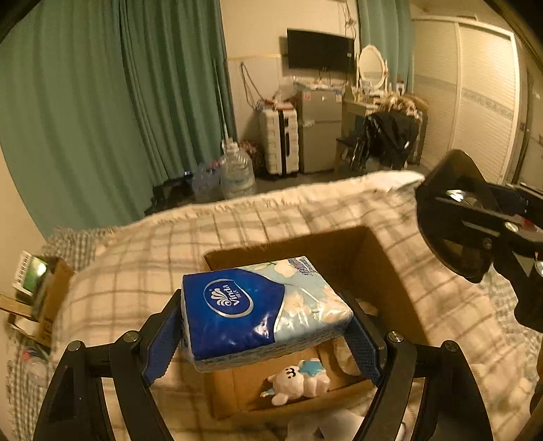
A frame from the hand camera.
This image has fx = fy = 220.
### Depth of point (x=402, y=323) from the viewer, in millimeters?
Estimated at 192 millimeters.

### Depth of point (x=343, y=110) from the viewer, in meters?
It's roughly 1.802 meters from the lens.

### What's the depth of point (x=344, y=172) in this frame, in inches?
That's 61.3 inches.

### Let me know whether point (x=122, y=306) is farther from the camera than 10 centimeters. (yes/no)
yes

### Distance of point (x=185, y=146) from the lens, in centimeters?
Maybe 195.9 centimeters.

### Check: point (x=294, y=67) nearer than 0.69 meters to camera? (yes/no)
no

